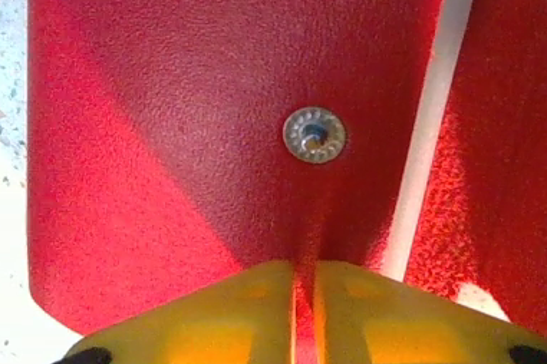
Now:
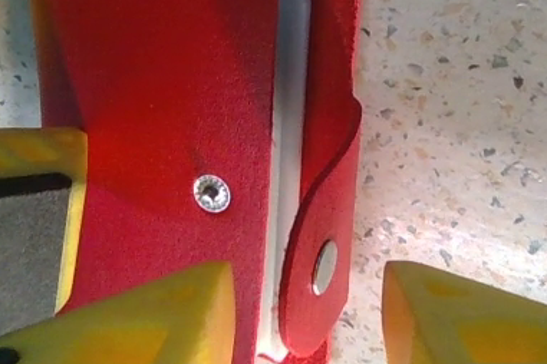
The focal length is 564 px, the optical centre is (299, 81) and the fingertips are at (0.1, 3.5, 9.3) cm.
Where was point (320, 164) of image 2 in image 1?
[479, 102]
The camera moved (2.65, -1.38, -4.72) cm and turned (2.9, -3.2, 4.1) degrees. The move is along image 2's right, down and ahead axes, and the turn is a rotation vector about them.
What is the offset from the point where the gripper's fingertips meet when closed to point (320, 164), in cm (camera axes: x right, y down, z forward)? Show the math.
Match in image 1: (479, 102)
Lens distortion: small
Corrected for the turn = (479, 102) rotated by (-2.9, 3.2, -4.1) degrees = (517, 117)
Disparity in x = 517 - 320 = 197 px
Pixels from centre = 517 - 299 = 218 px
Depth = (focal length * move right - pixels from centre * move ahead) / disparity = (564 * 2.65 - 218 * (-4.72)) / 197 = (1494.6 - (-1028.96)) / 197 = 2523.56 / 197 = 12.8 cm
Right of the camera = (x - centre x) * depth / focal length = (320 - 299) * 12.8 / 564 = 0.5 cm
Down from the camera = (y - centre y) * depth / focal length = (164 - 81) * 12.8 / 564 = 1.9 cm
From the fingertips = (right, down, depth) - fingertips = (0.5, 1.9, 12.8) - (0.1, 3.5, 9.3) = (0.4, -1.6, 3.5) cm
Between the fingers? no
